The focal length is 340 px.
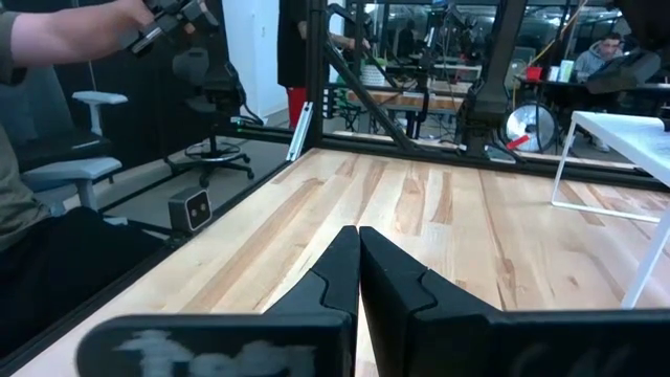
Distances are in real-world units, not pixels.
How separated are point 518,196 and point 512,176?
4.78 inches

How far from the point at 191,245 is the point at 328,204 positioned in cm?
21.2

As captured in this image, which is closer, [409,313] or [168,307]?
[409,313]

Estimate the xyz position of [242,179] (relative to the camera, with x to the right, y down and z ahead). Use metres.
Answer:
(-0.885, -0.097, 3.238)

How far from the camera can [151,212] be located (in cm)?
251.3

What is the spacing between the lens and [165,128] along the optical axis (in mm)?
3290

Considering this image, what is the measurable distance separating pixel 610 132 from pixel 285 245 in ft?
1.308

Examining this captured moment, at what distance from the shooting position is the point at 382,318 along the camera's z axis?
0.077m

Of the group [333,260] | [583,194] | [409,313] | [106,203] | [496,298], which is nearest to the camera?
[409,313]

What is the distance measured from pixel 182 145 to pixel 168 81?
65.1cm

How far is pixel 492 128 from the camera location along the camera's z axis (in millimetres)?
700

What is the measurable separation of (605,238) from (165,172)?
11.496ft

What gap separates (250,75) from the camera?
395.2 centimetres

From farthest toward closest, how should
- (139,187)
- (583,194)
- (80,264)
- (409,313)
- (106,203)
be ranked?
(139,187)
(106,203)
(583,194)
(80,264)
(409,313)

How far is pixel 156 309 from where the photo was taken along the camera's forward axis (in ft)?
1.019

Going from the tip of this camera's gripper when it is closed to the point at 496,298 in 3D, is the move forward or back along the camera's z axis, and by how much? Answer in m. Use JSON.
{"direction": "forward", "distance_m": 0.238}

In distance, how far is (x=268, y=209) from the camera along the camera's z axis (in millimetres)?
514

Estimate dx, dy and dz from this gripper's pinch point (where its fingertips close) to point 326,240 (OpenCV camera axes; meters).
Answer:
(-0.022, 0.047, 0.330)

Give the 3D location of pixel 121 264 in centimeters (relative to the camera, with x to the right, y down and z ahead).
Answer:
(-28.7, 10.0, 45.3)

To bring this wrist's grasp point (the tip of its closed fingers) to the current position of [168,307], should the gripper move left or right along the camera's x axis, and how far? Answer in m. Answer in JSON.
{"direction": "left", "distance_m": 0.166}

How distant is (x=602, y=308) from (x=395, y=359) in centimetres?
38.2

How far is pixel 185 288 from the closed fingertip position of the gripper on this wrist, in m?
0.291

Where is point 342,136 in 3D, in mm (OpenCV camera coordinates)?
(19, -134, 861)

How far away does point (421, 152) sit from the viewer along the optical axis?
2.534ft

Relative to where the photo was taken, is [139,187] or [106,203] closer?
[106,203]

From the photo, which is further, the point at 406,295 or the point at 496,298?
the point at 496,298

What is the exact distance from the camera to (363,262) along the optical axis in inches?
3.41
